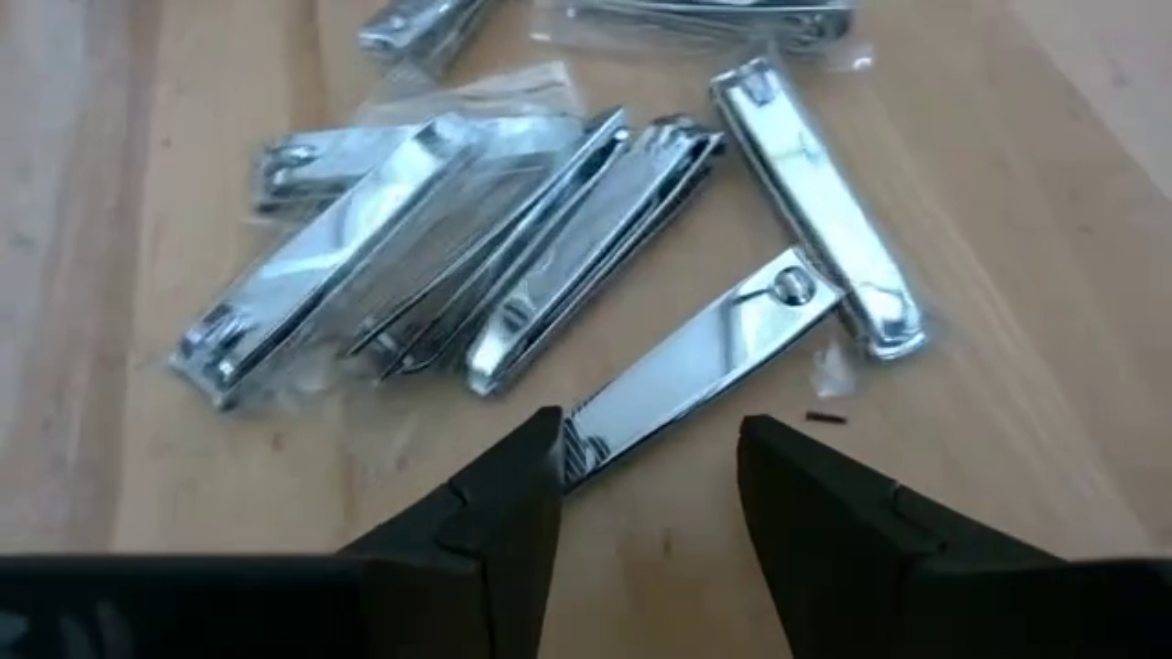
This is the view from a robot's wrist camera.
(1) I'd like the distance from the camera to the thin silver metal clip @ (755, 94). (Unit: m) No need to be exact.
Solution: I'd estimate 0.13 metres.
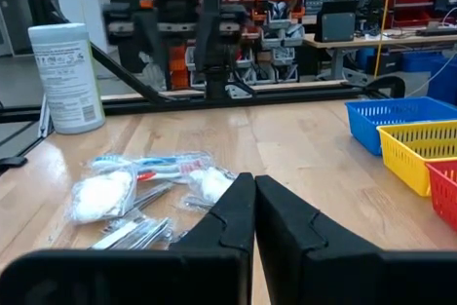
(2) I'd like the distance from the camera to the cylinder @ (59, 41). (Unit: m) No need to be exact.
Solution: I'd estimate 0.58 metres.
